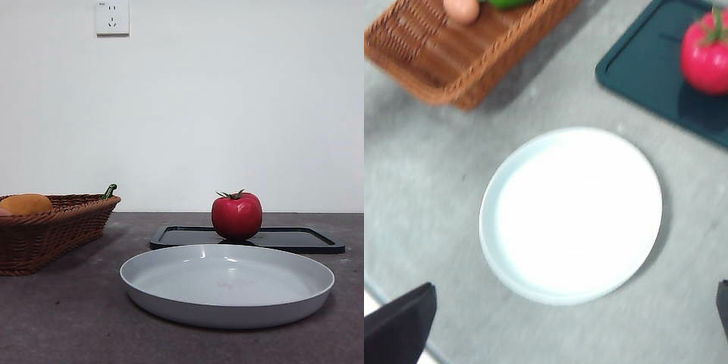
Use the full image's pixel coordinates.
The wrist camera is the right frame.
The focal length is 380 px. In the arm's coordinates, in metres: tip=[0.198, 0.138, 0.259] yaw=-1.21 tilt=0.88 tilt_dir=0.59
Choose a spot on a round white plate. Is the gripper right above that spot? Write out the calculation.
Round white plate: pixel (571, 213)
Spot straight below the gripper: (646, 360)
Gap right in the image ≈ -0.063 m
Gap up in the image ≈ 0.138 m
Image right, in the arm's axes = (cos(yaw), sin(yaw)) = (cos(-1.21), sin(-1.21)) = (0.353, -0.936)
Image up, in the arm's axes = (-sin(yaw), cos(yaw)) = (0.936, 0.353)
Move = gap right × image right + gap up × image up = -0.063 × (0.353, -0.936) + 0.138 × (0.936, 0.353) = (0.107, 0.108) m
Goal = tip + move = (0.198, 0.138) + (0.107, 0.108) = (0.305, 0.246) m
Distance to move = √(0.107² + 0.108²) = 0.152 m
Lined up (within 0.02 m)? 0.152 ≥ 0.02, so no
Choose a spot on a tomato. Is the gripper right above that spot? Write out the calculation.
Tomato: pixel (723, 49)
Spot straight below the gripper: (646, 360)
Gap right in the image ≈ 0.098 m
Gap up in the image ≈ 0.259 m
Image right, in the arm's axes = (cos(yaw), sin(yaw)) = (cos(-1.21), sin(-1.21)) = (0.353, -0.936)
Image up, in the arm's axes = (-sin(yaw), cos(yaw)) = (0.936, 0.353)
Move = gap right × image right + gap up × image up = 0.098 × (0.353, -0.936) + 0.259 × (0.936, 0.353) = (0.277, 0.000) m
Goal = tip + move = (0.198, 0.138) + (0.277, 0.000) = (0.475, 0.138) m
Distance to move = √(0.277² + 0.000²) = 0.277 m
Lined up (within 0.02 m)? 0.277 ≥ 0.02, so no
